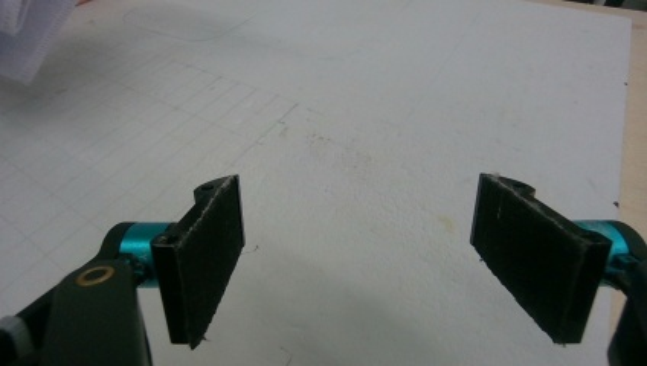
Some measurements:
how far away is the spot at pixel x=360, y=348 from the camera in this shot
About 13.1 cm from the camera.
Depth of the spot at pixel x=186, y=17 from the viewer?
It's about 35.7 cm away.
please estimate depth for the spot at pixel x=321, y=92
I'd estimate 24.9 cm.
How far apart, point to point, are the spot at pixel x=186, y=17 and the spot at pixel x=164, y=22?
Roughly 2.4 cm in a straight line.
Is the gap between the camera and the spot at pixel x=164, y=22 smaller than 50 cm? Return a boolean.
True
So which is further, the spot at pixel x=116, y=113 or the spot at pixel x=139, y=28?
The spot at pixel x=139, y=28 is further.
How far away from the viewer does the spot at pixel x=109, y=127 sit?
23.5 cm, roughly.
